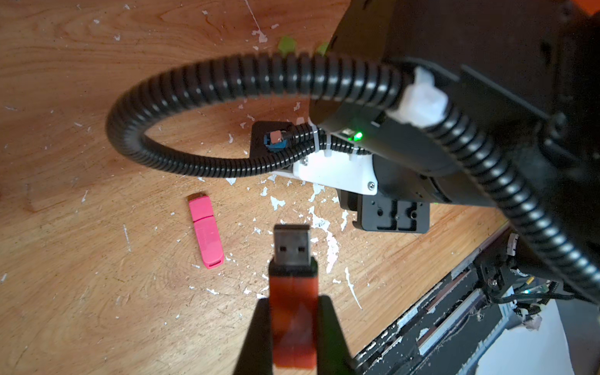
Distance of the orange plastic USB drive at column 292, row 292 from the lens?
around 8.7 cm
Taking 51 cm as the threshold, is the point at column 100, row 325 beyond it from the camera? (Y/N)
N
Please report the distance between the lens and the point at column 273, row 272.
around 8.7 cm
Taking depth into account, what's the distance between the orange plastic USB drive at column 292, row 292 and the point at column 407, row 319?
around 31.9 cm
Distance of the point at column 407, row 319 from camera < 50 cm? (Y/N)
Y
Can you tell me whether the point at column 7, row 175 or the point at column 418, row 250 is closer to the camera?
the point at column 7, row 175
